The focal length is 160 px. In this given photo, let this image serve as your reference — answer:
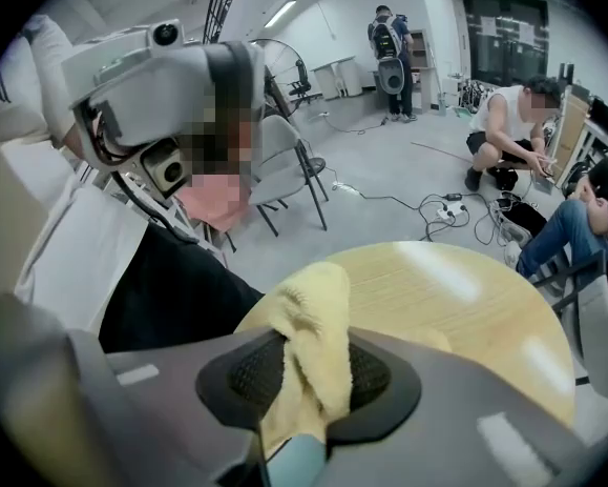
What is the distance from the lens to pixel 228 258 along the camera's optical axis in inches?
64.35

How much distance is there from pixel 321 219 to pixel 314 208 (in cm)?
29.8

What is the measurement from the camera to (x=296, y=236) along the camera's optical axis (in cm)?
139.2

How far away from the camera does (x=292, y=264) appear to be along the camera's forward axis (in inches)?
49.23

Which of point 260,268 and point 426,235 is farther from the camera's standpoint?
point 260,268

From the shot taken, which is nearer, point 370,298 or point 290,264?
point 370,298

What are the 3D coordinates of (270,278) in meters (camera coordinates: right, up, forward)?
(-0.277, -0.283, 1.267)

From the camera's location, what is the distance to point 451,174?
1052mm

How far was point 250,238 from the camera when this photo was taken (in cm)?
165.4

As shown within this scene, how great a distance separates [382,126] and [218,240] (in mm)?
2803

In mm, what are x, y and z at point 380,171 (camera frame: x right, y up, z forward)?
(760, 723, 1410)

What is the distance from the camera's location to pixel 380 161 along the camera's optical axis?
4.899 feet

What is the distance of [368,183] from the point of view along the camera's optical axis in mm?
1395

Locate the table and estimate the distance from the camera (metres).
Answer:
(445, 287), 0.166 metres

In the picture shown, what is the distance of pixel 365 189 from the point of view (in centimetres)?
136.3

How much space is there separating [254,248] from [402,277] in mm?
1475

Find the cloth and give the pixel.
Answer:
(309, 329)

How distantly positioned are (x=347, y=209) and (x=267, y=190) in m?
0.681

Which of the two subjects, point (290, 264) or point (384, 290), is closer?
point (384, 290)
